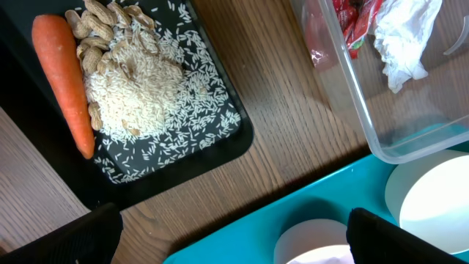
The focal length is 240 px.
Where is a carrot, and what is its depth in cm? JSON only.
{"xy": [54, 44], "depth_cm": 19.8}
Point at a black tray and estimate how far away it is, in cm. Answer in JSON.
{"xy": [28, 103], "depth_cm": 22.4}
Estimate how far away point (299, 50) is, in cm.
23.7
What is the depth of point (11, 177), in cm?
27.0
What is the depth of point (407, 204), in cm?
24.2
